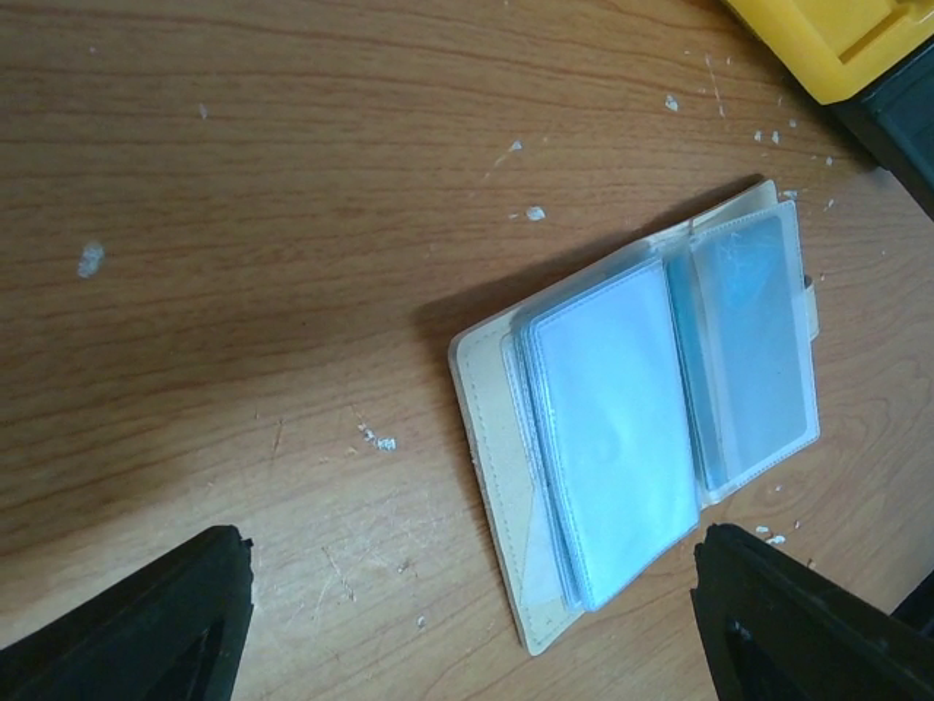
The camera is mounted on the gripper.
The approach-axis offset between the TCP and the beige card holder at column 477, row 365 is 52 mm.
